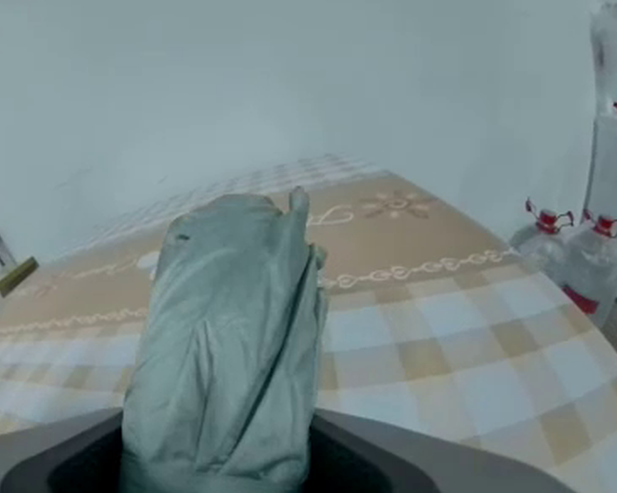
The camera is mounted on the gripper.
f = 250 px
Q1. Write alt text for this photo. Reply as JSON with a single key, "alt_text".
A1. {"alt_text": "A gripper holds a grey-green fabric bundle over a table with a beige and white patterned cloth, with clear red-capped bottles off to the right."}

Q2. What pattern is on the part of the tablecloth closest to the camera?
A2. It has a checked pattern of beige and white squares.

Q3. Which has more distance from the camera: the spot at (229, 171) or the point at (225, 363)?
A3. The spot at (229, 171) lies farther out.

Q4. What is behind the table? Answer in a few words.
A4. A plain, pale wall

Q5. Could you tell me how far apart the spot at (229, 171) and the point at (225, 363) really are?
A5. That's roughly 880 mm.

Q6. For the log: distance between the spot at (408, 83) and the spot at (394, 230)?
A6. Roughly 754 mm.

